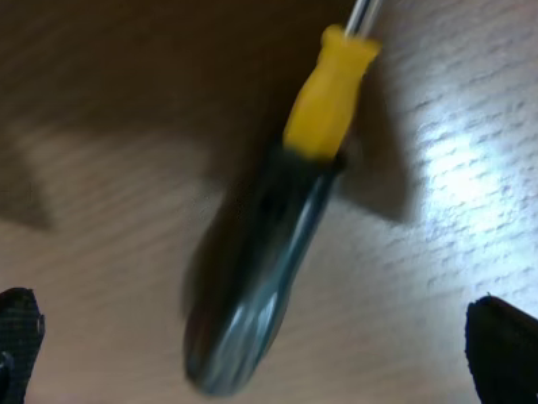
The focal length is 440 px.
Seen from the wrist camera, the screwdriver at 235,316 is offset from the fingertips by 0.004 m to the left.
